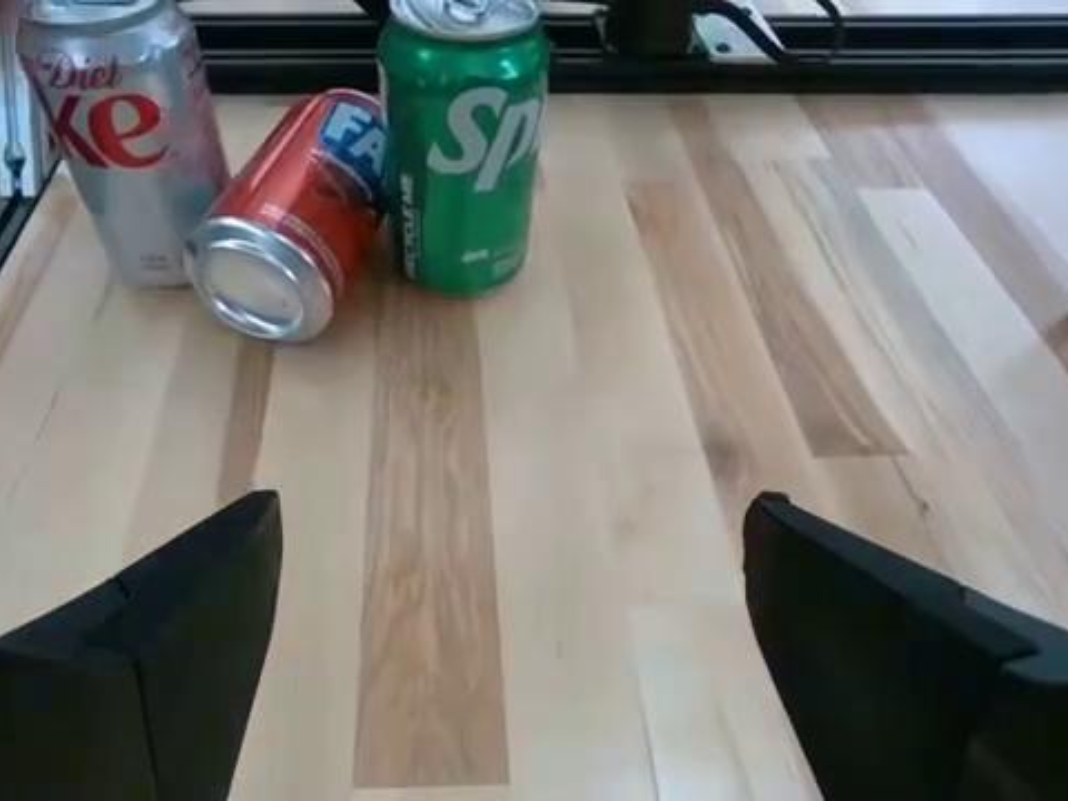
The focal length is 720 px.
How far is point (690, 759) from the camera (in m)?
0.214
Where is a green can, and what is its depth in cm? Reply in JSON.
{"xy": [466, 52], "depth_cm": 25.4}
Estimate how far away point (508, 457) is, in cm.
28.5
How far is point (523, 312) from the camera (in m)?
0.339
